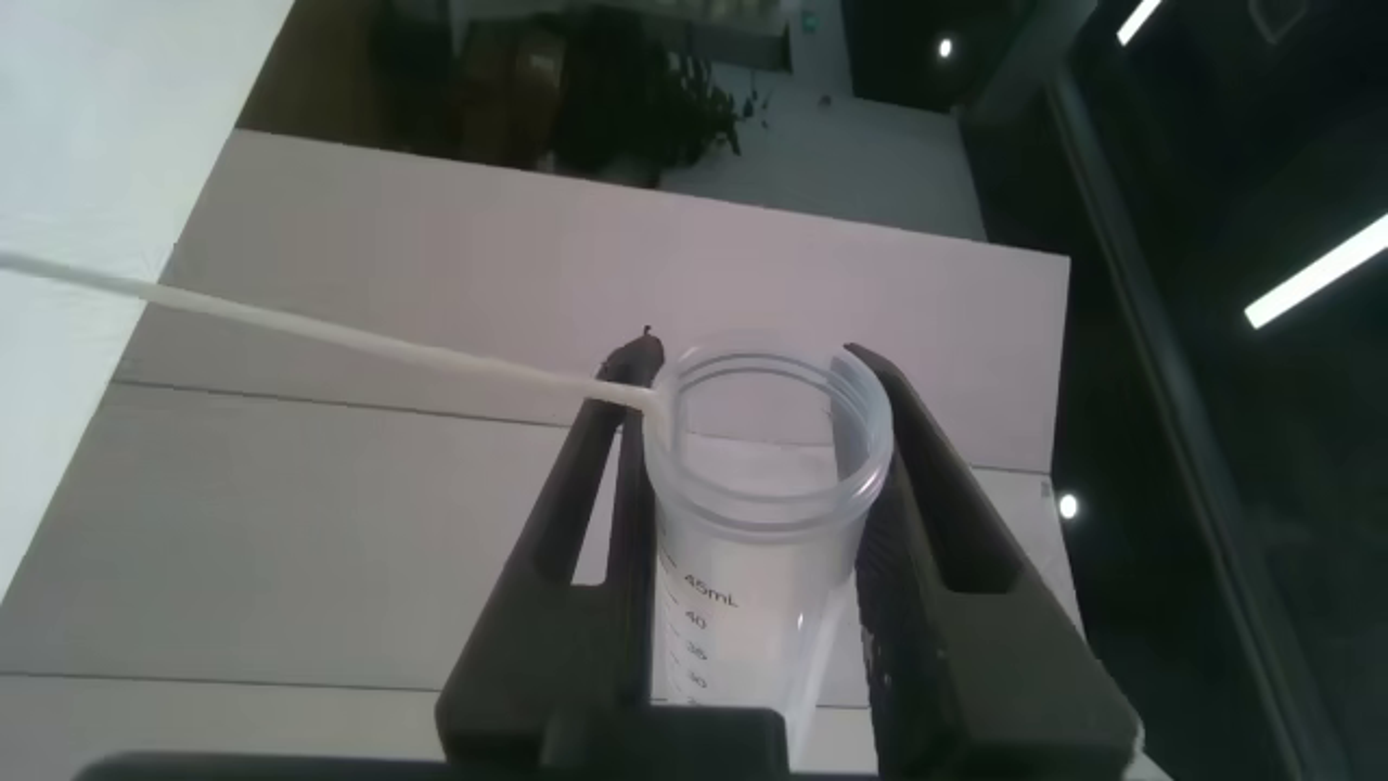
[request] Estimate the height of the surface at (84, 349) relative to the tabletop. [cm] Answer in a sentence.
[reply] Measured up from the tabletop, the surface at (84, 349) is at 0.0 cm.
